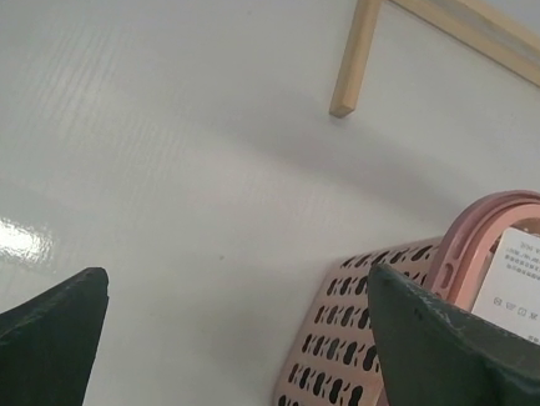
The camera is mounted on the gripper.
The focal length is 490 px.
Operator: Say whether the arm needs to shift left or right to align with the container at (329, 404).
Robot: The answer is right.
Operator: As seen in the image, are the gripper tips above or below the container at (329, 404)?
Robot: In the image, the gripper tips are above the container at (329, 404).
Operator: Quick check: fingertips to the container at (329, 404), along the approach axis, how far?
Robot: About 14 mm.
